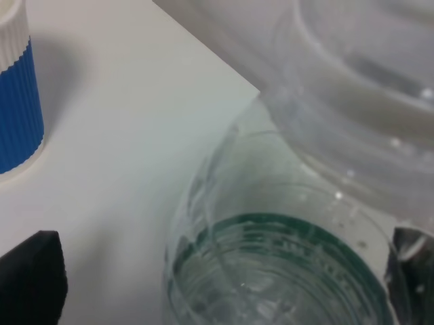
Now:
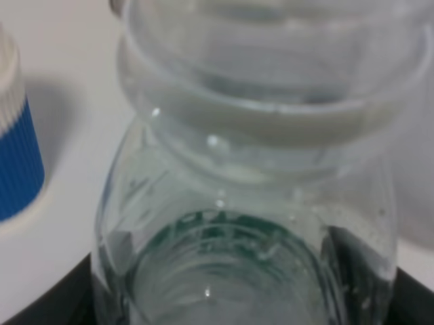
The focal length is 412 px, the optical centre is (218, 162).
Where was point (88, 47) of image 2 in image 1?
[96, 12]
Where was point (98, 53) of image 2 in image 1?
[106, 18]
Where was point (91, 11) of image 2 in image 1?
out of view
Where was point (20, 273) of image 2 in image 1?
[10, 233]
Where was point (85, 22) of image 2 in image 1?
out of view
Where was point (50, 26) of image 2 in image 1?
out of view
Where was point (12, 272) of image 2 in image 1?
[2, 232]
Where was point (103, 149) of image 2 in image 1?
[106, 115]
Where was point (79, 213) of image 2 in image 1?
[77, 177]
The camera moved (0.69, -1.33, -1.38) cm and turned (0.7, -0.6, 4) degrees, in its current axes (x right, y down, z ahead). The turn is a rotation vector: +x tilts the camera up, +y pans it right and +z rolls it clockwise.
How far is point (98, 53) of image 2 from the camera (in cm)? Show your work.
In image 1: (106, 18)
Lens distortion: small
Corrected for the turn = (106, 18) rotated by (-0.7, 0.6, -4) degrees = (102, 32)
Shift in y = 32 - 53 = -21 px
Pixels from centre = 32 - 162 = -130 px
Depth = (focal length × move down - pixels from centre × move ahead) / shift = (412 × (-1.33) - (-130) × (-1.38)) / (-21) = (-547.96 - 179.4) / (-21) = -727.36 / (-21) = 34.6 cm
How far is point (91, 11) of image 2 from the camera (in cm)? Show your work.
In image 1: out of view, so can't triangulate
Estimated depth ≈ 39.8 cm
